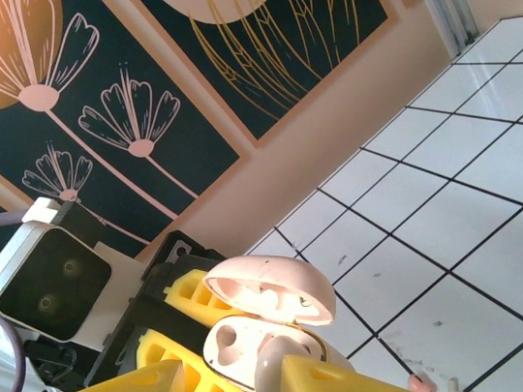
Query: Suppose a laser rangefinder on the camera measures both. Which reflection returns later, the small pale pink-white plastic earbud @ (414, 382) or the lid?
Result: The small pale pink-white plastic earbud.
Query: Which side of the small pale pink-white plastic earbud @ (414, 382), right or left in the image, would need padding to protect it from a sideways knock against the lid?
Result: Left.
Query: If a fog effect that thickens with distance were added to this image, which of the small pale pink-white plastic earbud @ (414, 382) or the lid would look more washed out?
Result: The small pale pink-white plastic earbud.
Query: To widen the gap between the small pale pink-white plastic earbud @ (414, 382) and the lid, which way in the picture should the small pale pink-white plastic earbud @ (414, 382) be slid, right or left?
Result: Right.
